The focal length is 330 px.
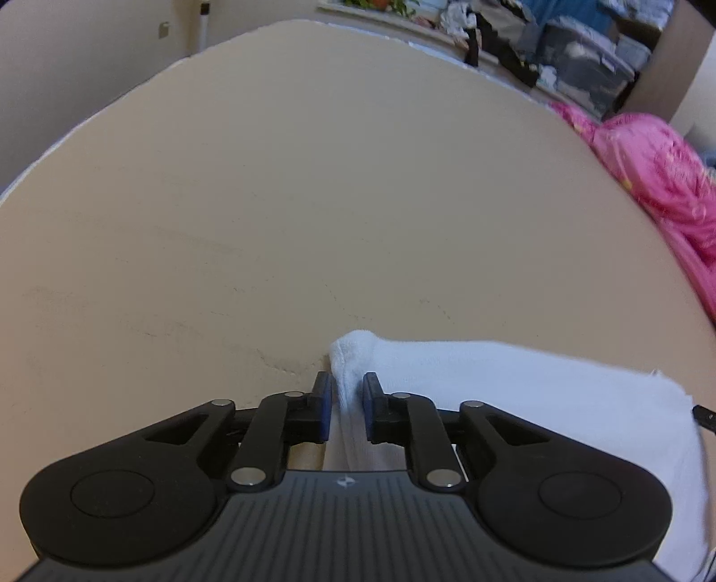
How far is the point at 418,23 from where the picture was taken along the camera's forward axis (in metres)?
1.455

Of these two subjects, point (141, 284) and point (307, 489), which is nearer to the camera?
point (307, 489)

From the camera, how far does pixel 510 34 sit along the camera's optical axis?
1.387 meters

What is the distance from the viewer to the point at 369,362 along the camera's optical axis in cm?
18.9

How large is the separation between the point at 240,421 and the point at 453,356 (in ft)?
0.507

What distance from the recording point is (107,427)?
140 mm

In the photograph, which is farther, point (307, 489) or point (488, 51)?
point (488, 51)

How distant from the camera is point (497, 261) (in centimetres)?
30.9

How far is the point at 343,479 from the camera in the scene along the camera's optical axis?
0.061 meters

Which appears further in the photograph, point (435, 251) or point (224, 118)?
point (224, 118)

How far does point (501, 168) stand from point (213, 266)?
1.465 ft

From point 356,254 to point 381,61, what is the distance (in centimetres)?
71.0

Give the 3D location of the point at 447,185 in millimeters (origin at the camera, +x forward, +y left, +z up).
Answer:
(370, -114, 134)

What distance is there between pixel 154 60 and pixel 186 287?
1.896 metres

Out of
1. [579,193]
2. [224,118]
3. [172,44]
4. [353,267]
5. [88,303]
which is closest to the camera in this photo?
[88,303]

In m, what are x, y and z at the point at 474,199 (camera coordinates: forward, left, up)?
(0.369, -0.147, 0.118)

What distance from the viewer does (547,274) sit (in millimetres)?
325

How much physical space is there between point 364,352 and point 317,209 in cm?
14.6

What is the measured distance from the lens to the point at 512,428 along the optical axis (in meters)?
0.082

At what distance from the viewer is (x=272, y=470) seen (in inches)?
2.48

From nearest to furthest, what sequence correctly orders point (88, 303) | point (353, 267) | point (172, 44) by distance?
1. point (88, 303)
2. point (353, 267)
3. point (172, 44)

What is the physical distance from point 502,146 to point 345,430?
582mm

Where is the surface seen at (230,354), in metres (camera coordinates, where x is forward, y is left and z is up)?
(0.189, 0.073, -0.033)
